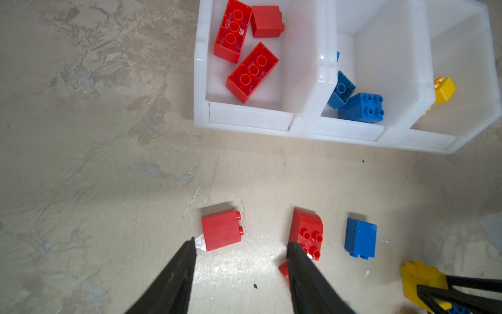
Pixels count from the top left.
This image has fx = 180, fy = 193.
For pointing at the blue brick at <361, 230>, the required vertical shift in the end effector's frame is down.
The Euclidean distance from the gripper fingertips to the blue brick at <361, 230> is 8.1 inches.
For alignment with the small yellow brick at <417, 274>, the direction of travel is right.
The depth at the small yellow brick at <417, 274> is 9.0 inches.
